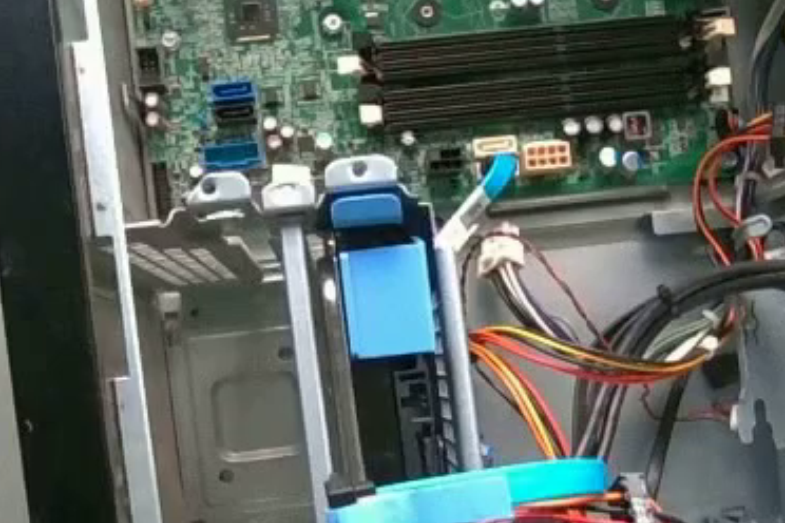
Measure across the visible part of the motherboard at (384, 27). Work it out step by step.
Real size ≈ 23.5 cm
Opposite edges: (133, 27), (710, 27)
Apparent size = 710 - 133 = 577 px
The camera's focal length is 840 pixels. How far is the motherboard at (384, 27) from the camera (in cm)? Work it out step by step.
Depth = focal length × real size / apparent size = 840 × 23.5 / 577 = 34.2 cm
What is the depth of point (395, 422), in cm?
20.7
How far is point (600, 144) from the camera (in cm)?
34.9
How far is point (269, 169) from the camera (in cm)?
34.1
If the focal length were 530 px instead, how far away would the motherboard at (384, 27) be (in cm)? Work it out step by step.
Depth = focal length × real size / apparent size = 530 × 23.5 / 577 = 21.6 cm
